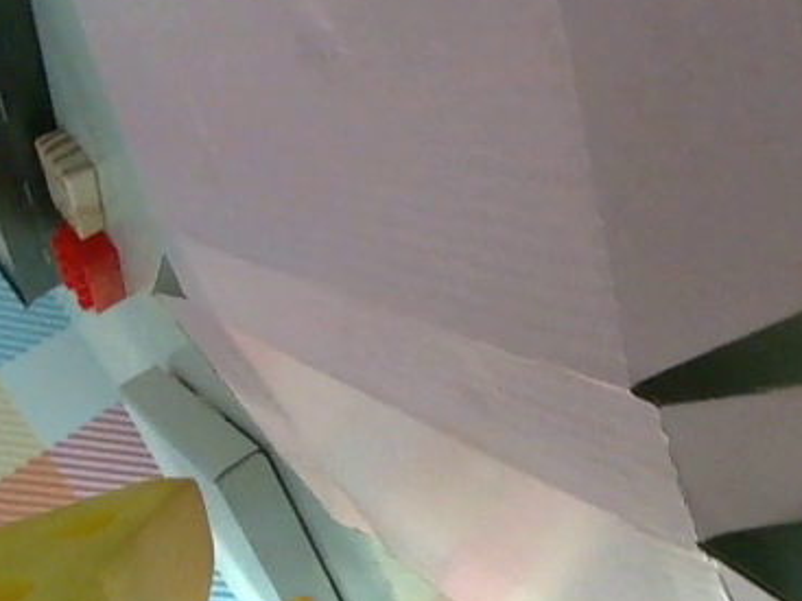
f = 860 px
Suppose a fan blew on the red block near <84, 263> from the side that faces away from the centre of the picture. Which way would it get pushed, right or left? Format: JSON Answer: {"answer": "right"}
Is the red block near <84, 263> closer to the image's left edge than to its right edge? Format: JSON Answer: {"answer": "yes"}
